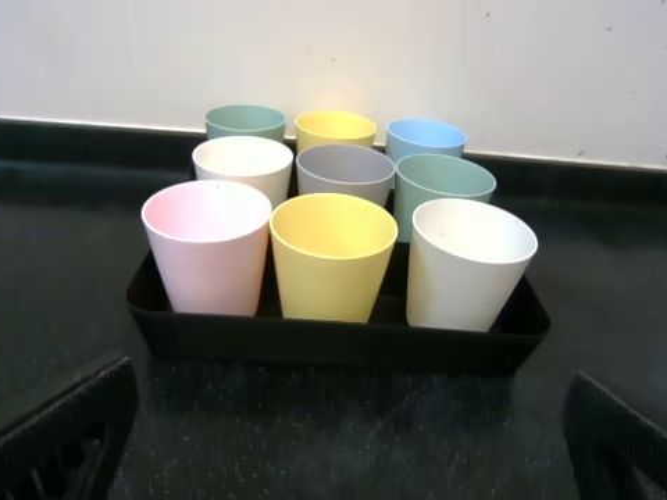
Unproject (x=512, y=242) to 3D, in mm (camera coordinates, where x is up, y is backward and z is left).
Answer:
(5, -287, -113)

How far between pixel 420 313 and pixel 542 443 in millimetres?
100

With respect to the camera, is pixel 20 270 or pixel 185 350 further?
pixel 20 270

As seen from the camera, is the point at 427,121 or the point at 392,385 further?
the point at 427,121

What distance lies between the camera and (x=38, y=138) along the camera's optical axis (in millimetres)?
474

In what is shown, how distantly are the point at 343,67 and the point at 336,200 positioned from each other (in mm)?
213

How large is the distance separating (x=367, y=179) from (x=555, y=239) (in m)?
0.220

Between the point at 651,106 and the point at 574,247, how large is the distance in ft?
0.588

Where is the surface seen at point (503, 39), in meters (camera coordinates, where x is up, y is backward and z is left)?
(0.203, -0.434, -0.164)

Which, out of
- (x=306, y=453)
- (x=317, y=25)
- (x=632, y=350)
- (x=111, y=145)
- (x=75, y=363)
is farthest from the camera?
(x=111, y=145)

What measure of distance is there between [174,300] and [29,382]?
0.305 feet

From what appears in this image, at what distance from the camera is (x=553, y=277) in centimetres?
39.6

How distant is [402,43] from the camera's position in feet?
1.426

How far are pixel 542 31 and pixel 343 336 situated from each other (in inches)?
14.33

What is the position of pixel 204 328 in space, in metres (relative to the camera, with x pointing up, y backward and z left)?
(-0.046, -0.263, 0.075)

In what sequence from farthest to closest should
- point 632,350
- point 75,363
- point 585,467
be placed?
point 632,350 > point 75,363 > point 585,467

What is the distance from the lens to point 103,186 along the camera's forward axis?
459 millimetres

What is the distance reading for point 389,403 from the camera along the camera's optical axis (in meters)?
0.269

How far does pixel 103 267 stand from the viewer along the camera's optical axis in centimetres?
35.3

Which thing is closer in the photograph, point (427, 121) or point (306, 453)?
point (306, 453)

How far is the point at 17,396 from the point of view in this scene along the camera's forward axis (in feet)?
0.822

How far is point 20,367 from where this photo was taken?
268 millimetres

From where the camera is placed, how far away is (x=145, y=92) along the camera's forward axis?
0.460 meters
